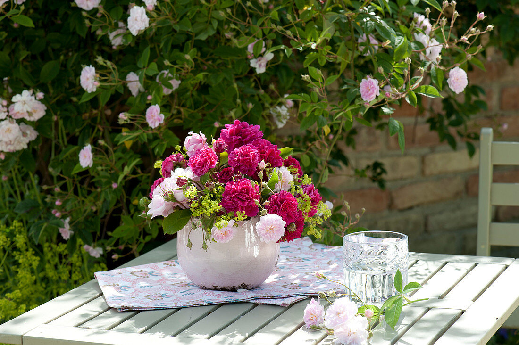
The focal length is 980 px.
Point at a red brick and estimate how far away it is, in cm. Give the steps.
Position in the image: (426, 193)
Endpoints: (392, 200), (463, 185)
Apparent size = √((463 − 392)² + (200 − 185)²) = 73 px
True size ≈ 20.0 cm
Depth = focal length × true size ÷ apparent size = 980 × 20.0 ÷ 73 = 268.5 cm
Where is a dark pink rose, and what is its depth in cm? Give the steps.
Position in the image: (239, 134)
Endpoints: (221, 137), (262, 132)
Apparent size = √((262 − 221)² + (137 − 132)²) = 41 px
True size ≈ 5.9 cm
Depth = focal length × true size ÷ apparent size = 980 × 5.9 ÷ 41 = 141.0 cm
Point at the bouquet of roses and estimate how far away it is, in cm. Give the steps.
Position in the image: (235, 188)
Endpoints: (157, 179), (321, 199)
Apparent size = √((321 − 157)² + (199 − 179)²) = 165 px
True size ≈ 22.9 cm
Depth = focal length × true size ÷ apparent size = 980 × 22.9 ÷ 165 = 136.0 cm
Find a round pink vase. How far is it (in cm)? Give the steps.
Position in the image: (227, 258)
Endpoints: (178, 258), (277, 259)
Apparent size = √((277 − 178)² + (259 − 258)²) = 99 px
True size ≈ 14.0 cm
Depth = focal length × true size ÷ apparent size = 980 × 14.0 ÷ 99 = 138.6 cm
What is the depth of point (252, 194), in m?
1.328
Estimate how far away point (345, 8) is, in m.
1.699
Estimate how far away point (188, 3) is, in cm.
180.8
